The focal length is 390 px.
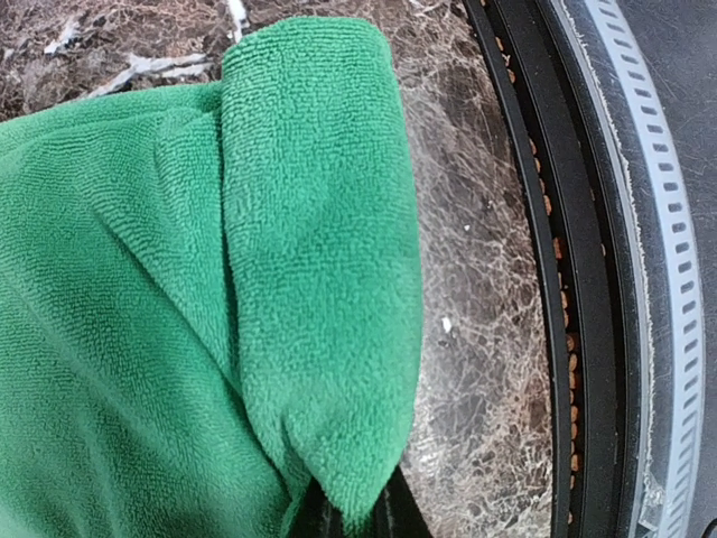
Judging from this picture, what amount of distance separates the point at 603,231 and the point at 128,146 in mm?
181

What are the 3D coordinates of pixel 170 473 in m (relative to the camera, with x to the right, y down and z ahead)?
(-0.050, 0.057, 0.089)

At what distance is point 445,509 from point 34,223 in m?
0.166

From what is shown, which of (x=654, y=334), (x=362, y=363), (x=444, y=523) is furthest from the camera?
(x=654, y=334)

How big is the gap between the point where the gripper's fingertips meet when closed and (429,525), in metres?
0.055

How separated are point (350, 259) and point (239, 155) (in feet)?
0.120

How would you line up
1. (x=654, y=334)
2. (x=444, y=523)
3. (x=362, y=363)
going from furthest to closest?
(x=654, y=334) → (x=444, y=523) → (x=362, y=363)

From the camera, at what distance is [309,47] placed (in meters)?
0.083

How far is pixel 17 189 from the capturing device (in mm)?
83

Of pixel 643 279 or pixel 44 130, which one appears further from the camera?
pixel 643 279

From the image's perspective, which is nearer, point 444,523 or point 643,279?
point 444,523

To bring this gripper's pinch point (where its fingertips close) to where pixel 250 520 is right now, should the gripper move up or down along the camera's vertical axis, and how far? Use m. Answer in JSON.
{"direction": "down", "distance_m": 0.018}

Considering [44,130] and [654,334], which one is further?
[654,334]

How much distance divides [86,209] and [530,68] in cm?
17.7

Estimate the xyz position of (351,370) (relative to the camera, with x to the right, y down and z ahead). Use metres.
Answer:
(0.000, 0.020, 0.077)

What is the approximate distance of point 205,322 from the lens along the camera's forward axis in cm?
9.2

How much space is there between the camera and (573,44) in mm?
147

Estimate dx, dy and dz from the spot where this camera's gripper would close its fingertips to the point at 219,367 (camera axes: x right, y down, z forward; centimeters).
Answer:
(-3.7, -2.9, 0.3)

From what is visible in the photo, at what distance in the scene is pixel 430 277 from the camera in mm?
124

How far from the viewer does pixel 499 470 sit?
0.409ft

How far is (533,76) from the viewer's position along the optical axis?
0.141 metres

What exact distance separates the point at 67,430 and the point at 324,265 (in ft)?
0.294

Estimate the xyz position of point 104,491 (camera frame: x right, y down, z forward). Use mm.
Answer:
(-73, 66, 85)

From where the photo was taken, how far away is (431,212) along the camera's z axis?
12.6 cm

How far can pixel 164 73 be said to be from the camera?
0.111 metres

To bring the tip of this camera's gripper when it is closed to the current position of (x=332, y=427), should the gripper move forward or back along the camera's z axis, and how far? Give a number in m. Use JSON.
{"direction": "back", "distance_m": 0.018}

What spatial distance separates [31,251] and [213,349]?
0.062m
